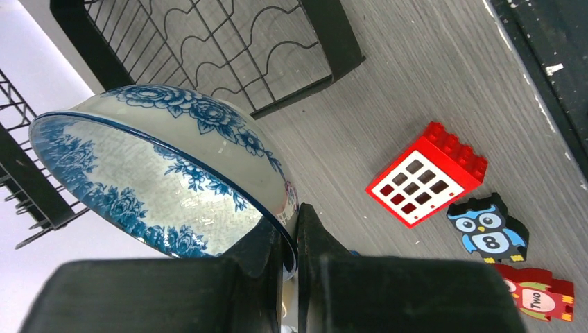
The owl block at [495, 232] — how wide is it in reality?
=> 2.1 inches, roughly.
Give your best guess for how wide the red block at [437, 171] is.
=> Close to 2.5 inches.
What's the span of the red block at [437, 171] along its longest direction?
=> Estimated 3.9 inches.
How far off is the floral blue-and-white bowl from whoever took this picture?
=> Its depth is about 6.8 inches.
